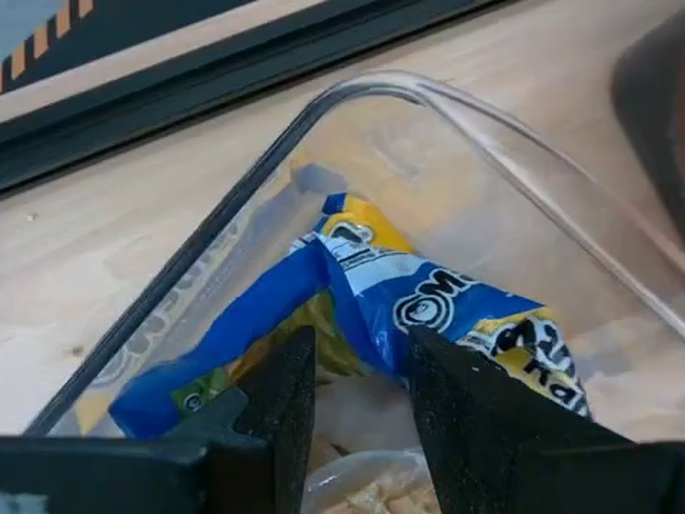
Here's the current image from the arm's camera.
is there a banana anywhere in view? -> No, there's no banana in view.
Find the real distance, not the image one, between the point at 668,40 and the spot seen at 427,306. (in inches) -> approximately 6.3 inches
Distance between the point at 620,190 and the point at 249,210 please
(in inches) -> approximately 6.5 inches
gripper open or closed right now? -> Open
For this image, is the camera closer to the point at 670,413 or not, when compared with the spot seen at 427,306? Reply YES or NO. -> NO
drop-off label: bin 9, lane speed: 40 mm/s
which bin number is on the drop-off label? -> Bin 9
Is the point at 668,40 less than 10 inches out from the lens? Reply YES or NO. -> YES
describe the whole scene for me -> A black two-finger gripper is reaching into a clear plastic container on a light wooden surface. Inside are a crumpled blue and yellow printed wrapper and a clear bag of pale pieces. A dark frame with a striped edge runs across the top left, and a dark object is partly visible at the right.
